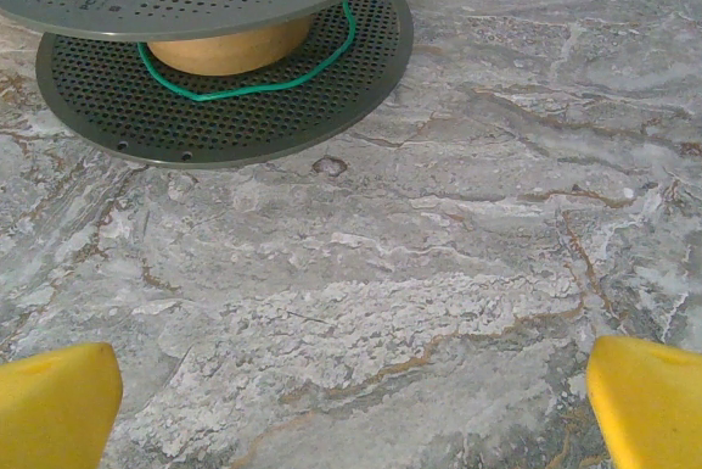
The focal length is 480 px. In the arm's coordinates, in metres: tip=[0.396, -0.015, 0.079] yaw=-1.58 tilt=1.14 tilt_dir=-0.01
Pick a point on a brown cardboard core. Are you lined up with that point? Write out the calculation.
Brown cardboard core: at (246, 51)
Going straight down, the gripper lands at: (354, 436)
Error right in the image ≈ -0.047 m
Error up in the image ≈ 0.155 m
Image right, in the arm's axes = (cos(yaw), sin(yaw)) = (cos(-1.58), sin(-1.58)) = (-0.009, -1.000)
Image up, in the arm's axes = (-sin(yaw), cos(yaw)) = (1.000, -0.009)
Move = error right · image right + error up · image up = -0.047 · (-0.009, -1.000) + 0.155 · (1.000, -0.009) = (0.155, 0.046) m
Goal = tip + move = (0.396, -0.015) + (0.155, 0.046) = (0.551, 0.031) m
Distance to move = √(0.155² + 0.046²) = 0.162 m
Lined up (within 0.02 m)? 0.162 ≥ 0.02, so no
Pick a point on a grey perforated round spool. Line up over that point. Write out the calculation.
Grey perforated round spool: at (97, 85)
Going straight down, the gripper lands at: (354, 436)
Error right in the image ≈ -0.121 m
Error up in the image ≈ 0.151 m
Image right, in the arm's axes = (cos(yaw), sin(yaw)) = (cos(-1.58), sin(-1.58)) = (-0.009, -1.000)
Image up, in the arm's axes = (-sin(yaw), cos(yaw)) = (1.000, -0.009)
Move = error right · image right + error up · image up = -0.121 · (-0.009, -1.000) + 0.151 · (1.000, -0.009) = (0.152, 0.120) m
Goal = tip + move = (0.396, -0.015) + (0.152, 0.120) = (0.548, 0.105) m
Distance to move = √(0.152² + 0.120²) = 0.194 m
Lined up before moving (within 0.02 m)? 0.194 ≥ 0.02, so no
